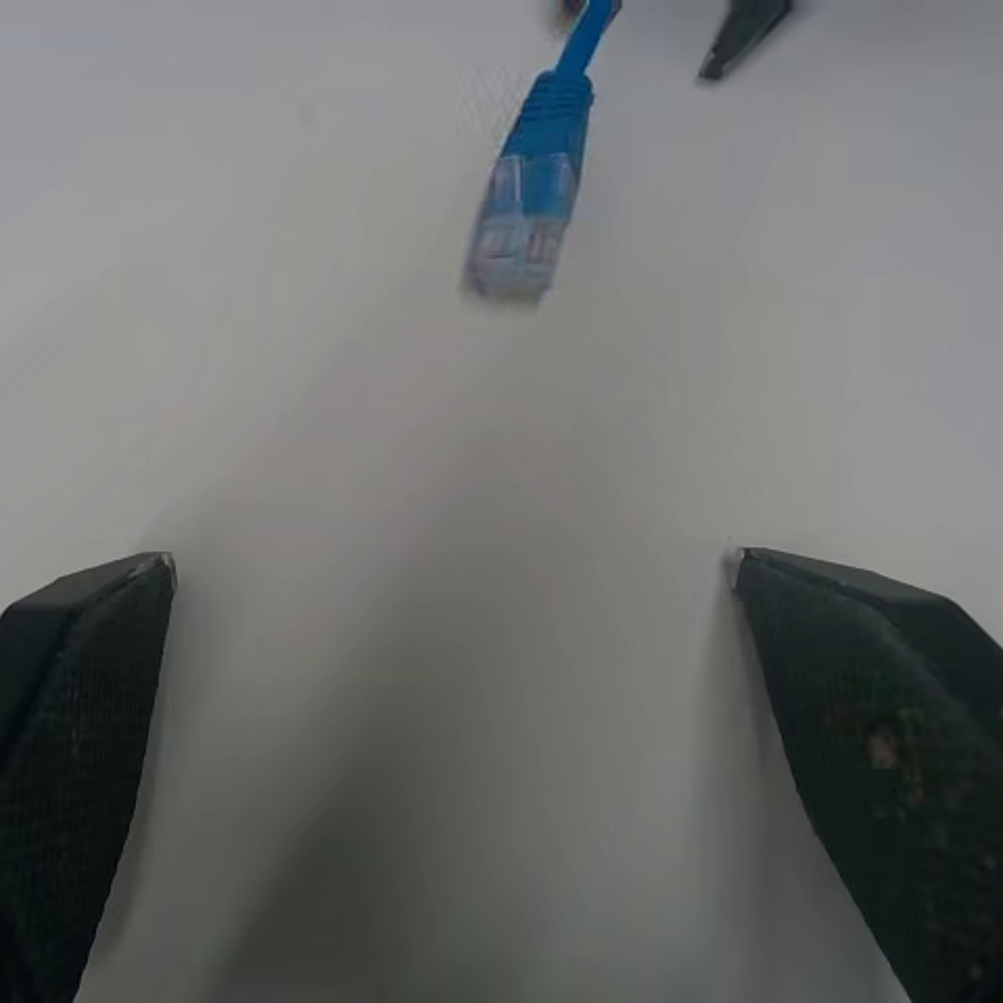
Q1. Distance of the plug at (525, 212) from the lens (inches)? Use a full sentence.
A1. From the lens, the plug at (525, 212) is about 4.8 in away.

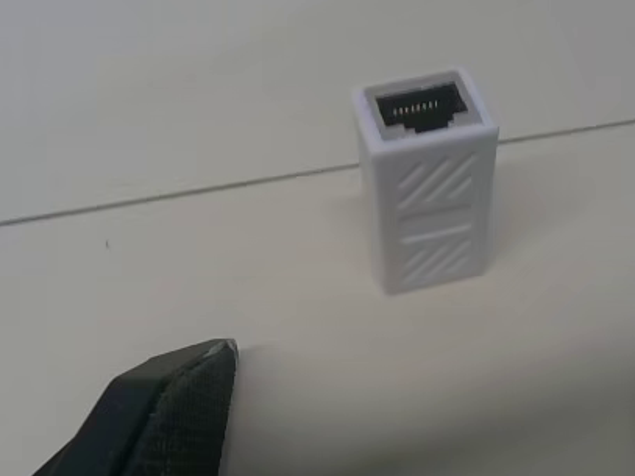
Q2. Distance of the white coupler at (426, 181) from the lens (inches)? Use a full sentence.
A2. From the lens, the white coupler at (426, 181) is about 3.9 in away.

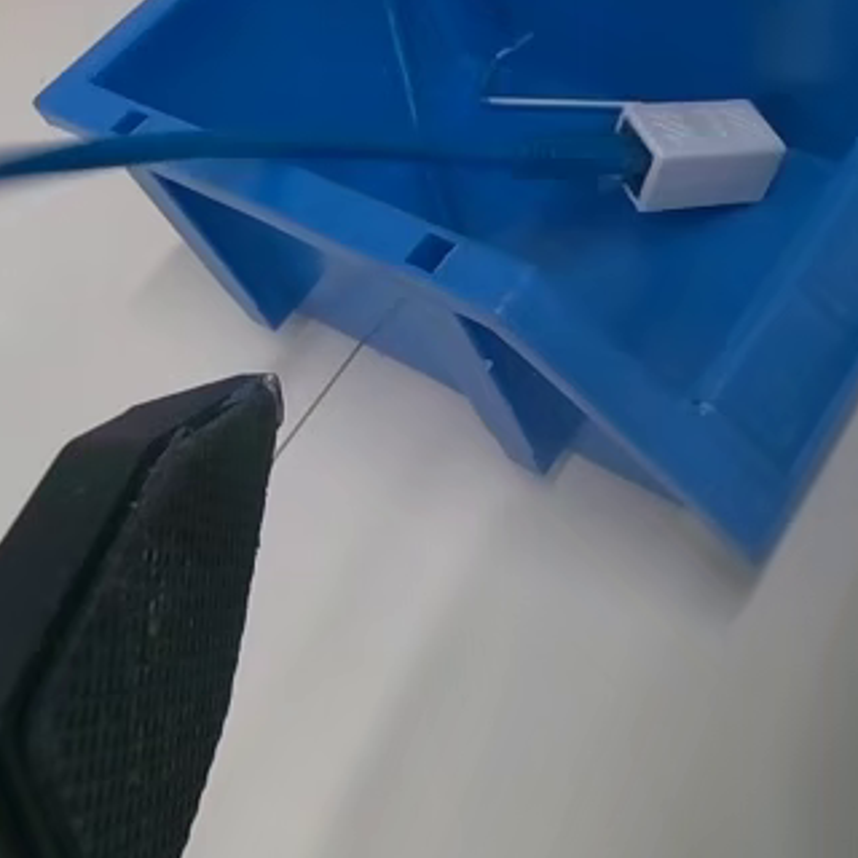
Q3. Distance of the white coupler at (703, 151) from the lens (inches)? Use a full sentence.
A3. From the lens, the white coupler at (703, 151) is about 9.8 in away.

